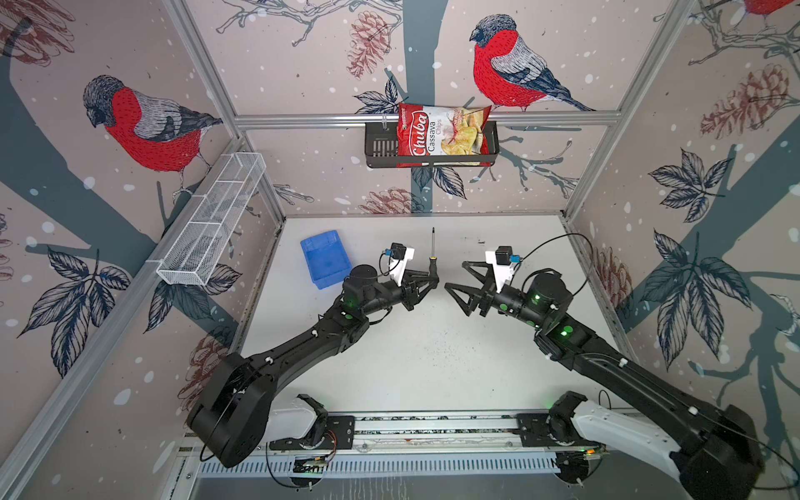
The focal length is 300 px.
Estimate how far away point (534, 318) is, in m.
0.594
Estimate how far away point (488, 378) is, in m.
0.838
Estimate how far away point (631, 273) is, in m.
0.928
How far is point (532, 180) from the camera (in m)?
1.165
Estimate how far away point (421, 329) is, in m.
0.924
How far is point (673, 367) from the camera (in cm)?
78.9
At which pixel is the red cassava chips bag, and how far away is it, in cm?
(422, 130), 88.8 cm
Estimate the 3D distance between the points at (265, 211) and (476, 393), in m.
0.982
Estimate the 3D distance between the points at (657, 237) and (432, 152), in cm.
65.9
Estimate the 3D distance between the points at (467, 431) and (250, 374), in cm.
56.5
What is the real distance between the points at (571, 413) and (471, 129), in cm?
74.2
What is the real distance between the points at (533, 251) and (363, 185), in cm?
76.8
